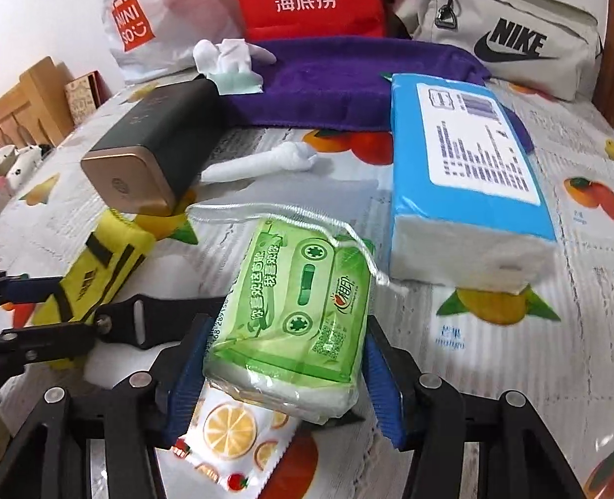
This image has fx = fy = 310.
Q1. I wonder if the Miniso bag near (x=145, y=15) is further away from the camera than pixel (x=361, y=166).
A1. yes

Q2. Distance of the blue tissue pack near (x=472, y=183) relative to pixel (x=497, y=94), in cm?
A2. 29.7

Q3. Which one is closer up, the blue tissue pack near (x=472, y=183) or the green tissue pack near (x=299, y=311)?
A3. green tissue pack

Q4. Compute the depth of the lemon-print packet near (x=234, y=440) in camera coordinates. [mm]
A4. 122

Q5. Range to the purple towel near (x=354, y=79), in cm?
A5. 32.8

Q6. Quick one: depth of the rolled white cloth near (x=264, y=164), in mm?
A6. 211

